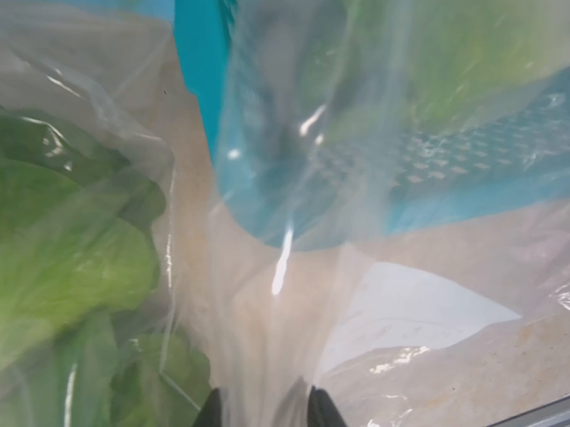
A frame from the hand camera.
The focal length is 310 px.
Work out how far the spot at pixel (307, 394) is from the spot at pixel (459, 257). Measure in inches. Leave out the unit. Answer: 8.0
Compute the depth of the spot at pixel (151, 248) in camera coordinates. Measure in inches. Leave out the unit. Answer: 6.2
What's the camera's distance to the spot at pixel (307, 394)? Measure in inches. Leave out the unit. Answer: 4.0
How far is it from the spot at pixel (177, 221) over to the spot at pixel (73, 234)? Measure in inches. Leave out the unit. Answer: 3.3
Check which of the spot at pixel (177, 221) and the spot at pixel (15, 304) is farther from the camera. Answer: spot at pixel (177, 221)
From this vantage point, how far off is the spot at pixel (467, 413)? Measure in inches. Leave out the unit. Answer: 11.3
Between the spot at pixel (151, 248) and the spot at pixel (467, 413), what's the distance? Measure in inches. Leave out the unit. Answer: 12.1
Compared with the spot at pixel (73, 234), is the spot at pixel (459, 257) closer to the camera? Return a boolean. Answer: False
